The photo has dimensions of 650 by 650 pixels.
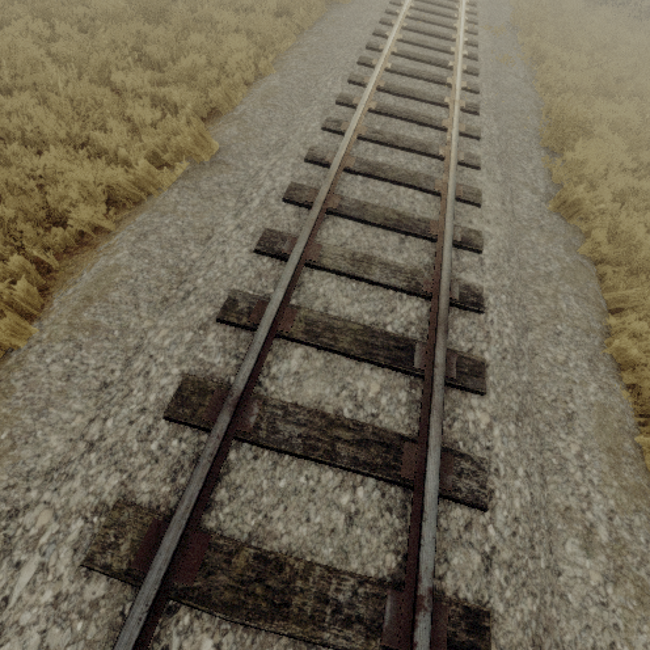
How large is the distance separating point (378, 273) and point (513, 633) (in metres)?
3.11

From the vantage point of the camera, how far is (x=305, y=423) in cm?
330

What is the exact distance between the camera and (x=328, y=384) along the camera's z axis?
11.8ft

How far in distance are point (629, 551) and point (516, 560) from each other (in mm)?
1037

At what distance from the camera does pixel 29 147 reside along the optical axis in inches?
230

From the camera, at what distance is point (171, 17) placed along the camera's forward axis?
9.32m

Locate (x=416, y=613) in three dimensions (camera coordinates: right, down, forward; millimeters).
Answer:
(529, 1664, 2488)

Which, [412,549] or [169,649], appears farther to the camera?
[412,549]

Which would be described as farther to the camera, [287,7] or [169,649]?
[287,7]

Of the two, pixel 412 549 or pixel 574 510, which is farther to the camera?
pixel 574 510

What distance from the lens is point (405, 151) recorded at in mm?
6268

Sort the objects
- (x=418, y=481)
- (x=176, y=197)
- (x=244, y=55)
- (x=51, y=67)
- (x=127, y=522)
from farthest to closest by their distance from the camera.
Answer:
1. (x=244, y=55)
2. (x=51, y=67)
3. (x=176, y=197)
4. (x=418, y=481)
5. (x=127, y=522)

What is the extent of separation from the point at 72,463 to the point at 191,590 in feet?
4.12

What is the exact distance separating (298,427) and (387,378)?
0.94 m

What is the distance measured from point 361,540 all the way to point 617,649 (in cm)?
183

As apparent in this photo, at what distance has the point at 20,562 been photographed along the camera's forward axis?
2.64 meters

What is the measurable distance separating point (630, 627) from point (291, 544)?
240cm

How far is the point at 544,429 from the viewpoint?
149 inches

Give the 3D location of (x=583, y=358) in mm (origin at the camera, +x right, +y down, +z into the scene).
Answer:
(2728, 344, 4388)

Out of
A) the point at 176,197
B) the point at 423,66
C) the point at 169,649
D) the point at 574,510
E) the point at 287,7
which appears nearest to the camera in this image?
the point at 169,649

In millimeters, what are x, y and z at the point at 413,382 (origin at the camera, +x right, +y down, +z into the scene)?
(789, 499, 3737)

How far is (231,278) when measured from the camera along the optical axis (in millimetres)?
4199

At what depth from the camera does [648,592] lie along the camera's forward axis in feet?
10.1
